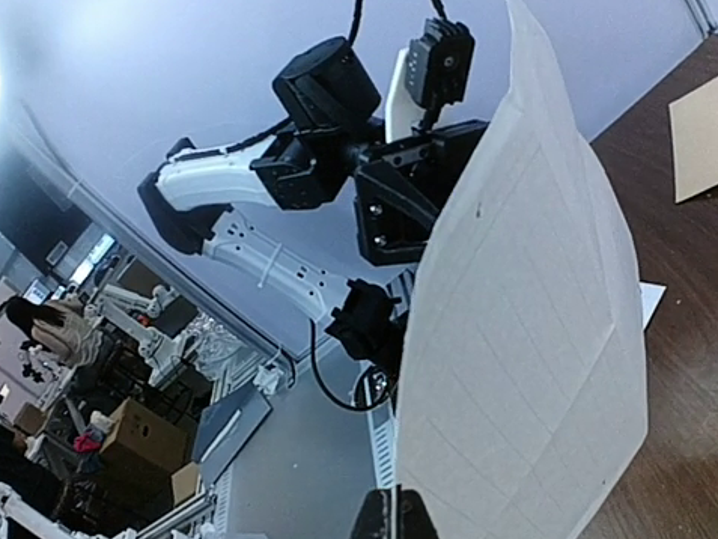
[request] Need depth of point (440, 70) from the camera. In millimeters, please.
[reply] 287 mm.
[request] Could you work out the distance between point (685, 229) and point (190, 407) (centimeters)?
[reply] 332.8 cm.
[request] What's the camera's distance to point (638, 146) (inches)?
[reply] 25.6 in.
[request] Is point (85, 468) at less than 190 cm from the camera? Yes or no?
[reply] No.
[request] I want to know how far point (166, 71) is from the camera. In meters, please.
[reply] 0.697 m.
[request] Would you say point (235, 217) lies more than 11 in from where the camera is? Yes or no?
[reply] Yes.
